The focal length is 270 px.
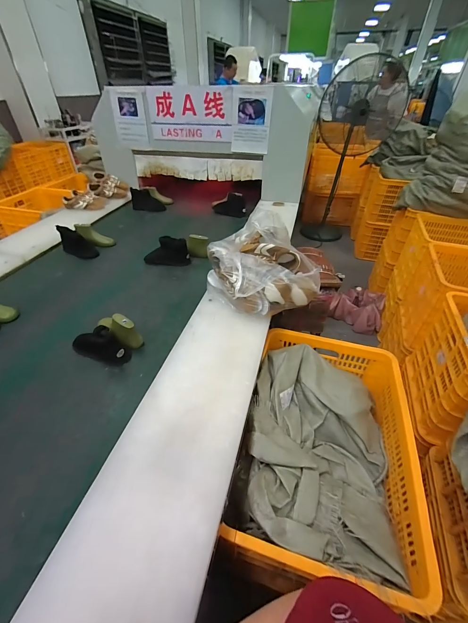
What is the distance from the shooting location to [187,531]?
0.438 metres

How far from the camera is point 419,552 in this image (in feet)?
1.721

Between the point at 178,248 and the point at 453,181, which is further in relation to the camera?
the point at 453,181

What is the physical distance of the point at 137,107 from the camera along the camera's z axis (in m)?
1.609

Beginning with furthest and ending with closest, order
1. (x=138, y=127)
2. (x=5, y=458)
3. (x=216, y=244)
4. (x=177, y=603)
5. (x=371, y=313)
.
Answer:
(x=371, y=313)
(x=138, y=127)
(x=216, y=244)
(x=5, y=458)
(x=177, y=603)

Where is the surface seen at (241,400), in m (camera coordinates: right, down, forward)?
(0.017, 0.208, 0.631)

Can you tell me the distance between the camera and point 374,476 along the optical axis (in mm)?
723

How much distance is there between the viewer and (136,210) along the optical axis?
1760 mm

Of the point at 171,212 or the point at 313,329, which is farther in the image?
the point at 171,212

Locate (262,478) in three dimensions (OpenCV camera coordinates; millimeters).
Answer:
(62, 364, 590)

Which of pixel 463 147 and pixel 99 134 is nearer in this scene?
pixel 463 147

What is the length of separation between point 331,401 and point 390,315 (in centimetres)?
119.0

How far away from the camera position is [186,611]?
1.246 feet

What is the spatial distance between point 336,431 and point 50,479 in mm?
723

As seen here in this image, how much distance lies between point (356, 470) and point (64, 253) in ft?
4.830

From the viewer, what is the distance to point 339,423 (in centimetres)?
80.6

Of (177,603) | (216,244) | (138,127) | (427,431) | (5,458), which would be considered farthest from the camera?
(138,127)

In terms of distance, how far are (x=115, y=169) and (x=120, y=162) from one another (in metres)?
0.061

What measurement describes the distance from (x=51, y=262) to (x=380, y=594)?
153.0 cm

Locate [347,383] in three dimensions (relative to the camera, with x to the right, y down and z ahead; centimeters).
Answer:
(36.0, 22.8, 86.0)

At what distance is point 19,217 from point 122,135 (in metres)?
0.899

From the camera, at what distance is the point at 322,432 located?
0.817m

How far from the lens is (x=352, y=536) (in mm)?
570
